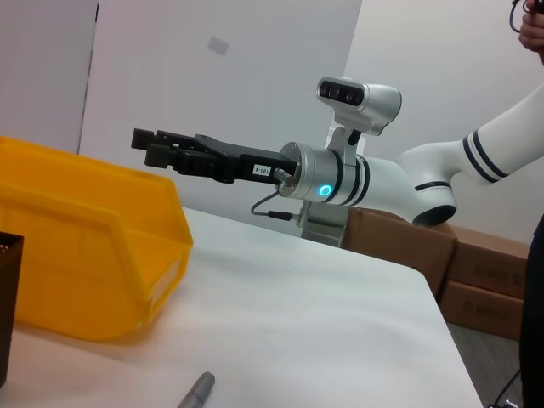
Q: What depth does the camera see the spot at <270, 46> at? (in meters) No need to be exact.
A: 0.83m
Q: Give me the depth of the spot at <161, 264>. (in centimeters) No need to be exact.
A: 53cm
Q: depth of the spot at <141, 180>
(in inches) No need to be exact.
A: 20in
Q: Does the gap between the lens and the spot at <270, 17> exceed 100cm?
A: nope
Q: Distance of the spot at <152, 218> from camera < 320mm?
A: nope
